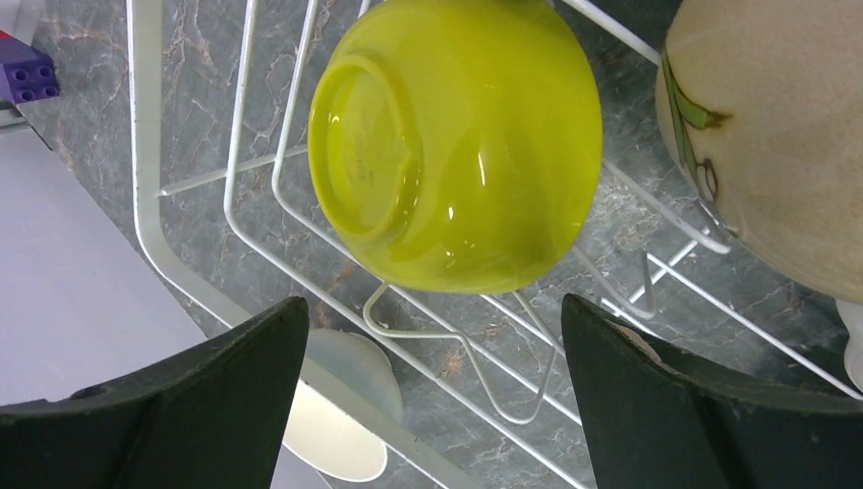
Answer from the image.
Input: With 1.2 centimetres more along my pointing direction, would I still be short of the white bowl at <336, 428>?
Output: Yes
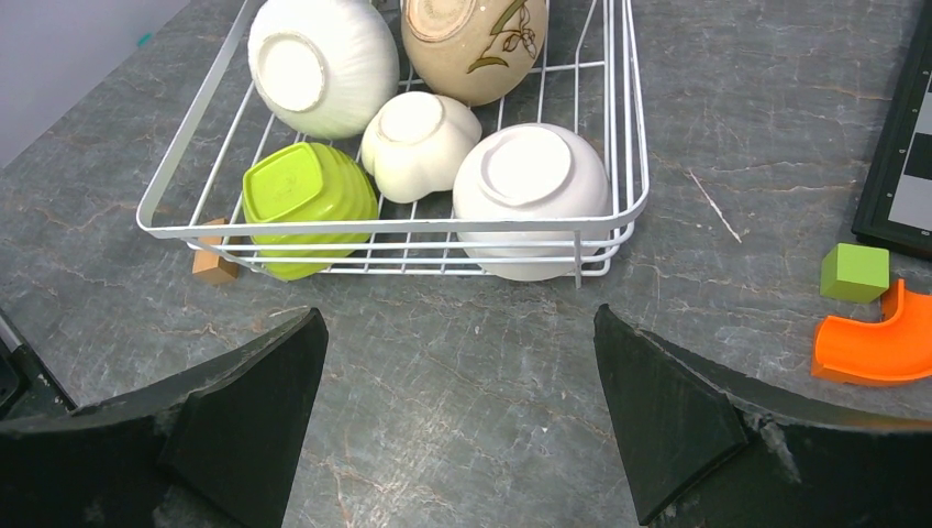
Input: With 4 centimetres more along my pointing direction, would I still be short of the green cube at <855, 272>?
Output: Yes
